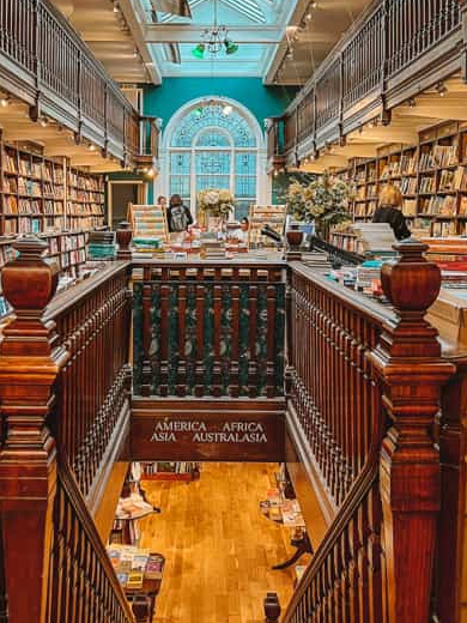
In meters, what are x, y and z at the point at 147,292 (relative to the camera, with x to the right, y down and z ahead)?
(-0.56, -0.12, 4.48)

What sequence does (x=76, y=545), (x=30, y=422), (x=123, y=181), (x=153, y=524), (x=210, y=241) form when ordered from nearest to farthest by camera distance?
(x=30, y=422), (x=76, y=545), (x=210, y=241), (x=153, y=524), (x=123, y=181)

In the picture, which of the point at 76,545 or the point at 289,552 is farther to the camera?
the point at 289,552

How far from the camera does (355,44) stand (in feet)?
28.6

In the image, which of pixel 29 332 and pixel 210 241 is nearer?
pixel 29 332

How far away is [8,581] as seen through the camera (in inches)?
61.9

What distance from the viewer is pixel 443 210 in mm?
8467

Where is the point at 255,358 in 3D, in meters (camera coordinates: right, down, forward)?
(0.14, 0.31, 4.59)

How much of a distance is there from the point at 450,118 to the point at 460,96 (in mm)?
530

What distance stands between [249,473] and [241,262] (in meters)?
4.80

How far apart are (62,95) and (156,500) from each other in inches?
192

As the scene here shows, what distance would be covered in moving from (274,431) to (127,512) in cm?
199

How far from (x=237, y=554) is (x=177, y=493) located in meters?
1.59

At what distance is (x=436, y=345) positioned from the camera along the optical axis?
5.16 ft

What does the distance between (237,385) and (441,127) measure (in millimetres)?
5725

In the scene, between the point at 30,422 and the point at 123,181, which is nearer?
the point at 30,422

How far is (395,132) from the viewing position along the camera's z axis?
9.18 m

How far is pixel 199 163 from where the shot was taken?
18.7 m

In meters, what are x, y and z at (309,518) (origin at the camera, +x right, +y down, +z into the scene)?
(0.37, 1.01, 3.47)

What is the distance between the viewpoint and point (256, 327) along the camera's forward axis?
14.9 feet

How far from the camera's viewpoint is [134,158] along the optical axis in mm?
15681

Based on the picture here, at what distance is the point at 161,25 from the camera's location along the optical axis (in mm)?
14827

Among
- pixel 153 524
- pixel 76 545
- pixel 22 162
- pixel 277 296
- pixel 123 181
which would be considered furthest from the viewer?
pixel 123 181
